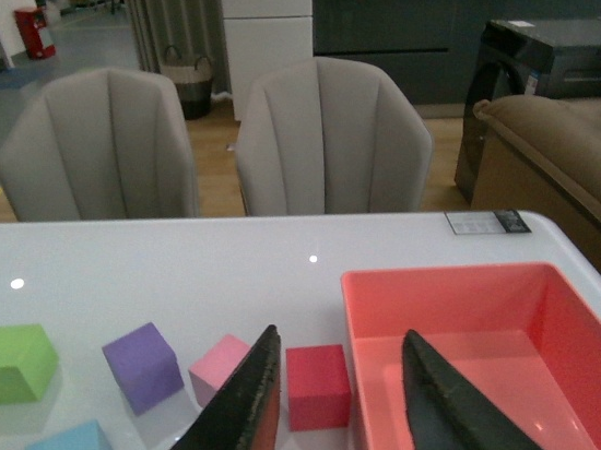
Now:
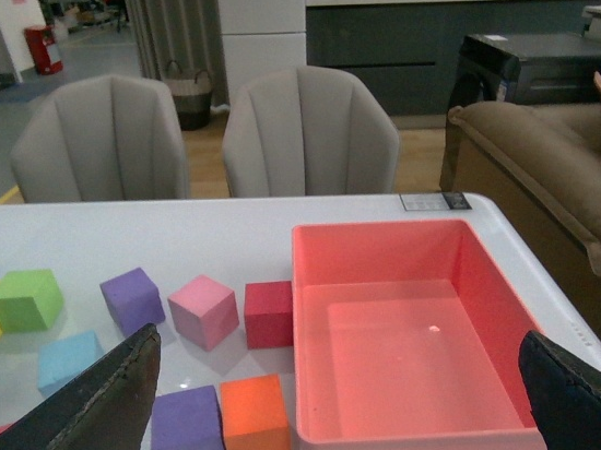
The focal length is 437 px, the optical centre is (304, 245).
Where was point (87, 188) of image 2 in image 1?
[84, 197]
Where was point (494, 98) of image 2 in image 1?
[523, 91]
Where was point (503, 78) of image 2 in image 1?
[533, 68]
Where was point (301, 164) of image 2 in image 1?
[321, 168]
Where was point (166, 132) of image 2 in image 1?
[171, 134]
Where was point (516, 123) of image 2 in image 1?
[555, 122]
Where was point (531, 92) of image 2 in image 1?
[565, 84]
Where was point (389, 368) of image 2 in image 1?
out of view
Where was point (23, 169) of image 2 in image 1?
[11, 177]
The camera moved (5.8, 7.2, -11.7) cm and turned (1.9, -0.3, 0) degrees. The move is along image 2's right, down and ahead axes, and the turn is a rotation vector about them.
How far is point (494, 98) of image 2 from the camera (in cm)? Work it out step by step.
Same point in image 1: (523, 91)
Lens distortion: small
Corrected for the turn = (523, 91) rotated by (-1.9, 0.3, 0) degrees = (523, 107)
Shift in x = 523 - 494 = 29 px
Pixels from centre = 523 - 304 = 219 px
Depth = (focal length * move right - pixels from centre * move ahead) / shift = (437 * 5.8 - 219 * (-11.7)) / 29 = (2534.6 - (-2562.3)) / 29 = 5096.9 / 29 = 175.8 cm
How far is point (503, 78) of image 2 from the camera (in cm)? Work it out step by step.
Same point in image 1: (533, 68)
Lens distortion: small
Corrected for the turn = (533, 68) rotated by (-1.9, 0.3, 0) degrees = (533, 84)
Shift in x = 533 - 503 = 30 px
Pixels from centre = 533 - 304 = 229 px
Depth = (focal length * move right - pixels from centre * move ahead) / shift = (437 * 5.8 - 229 * (-11.7)) / 30 = (2534.6 - (-2679.3)) / 30 = 5213.9 / 30 = 173.8 cm
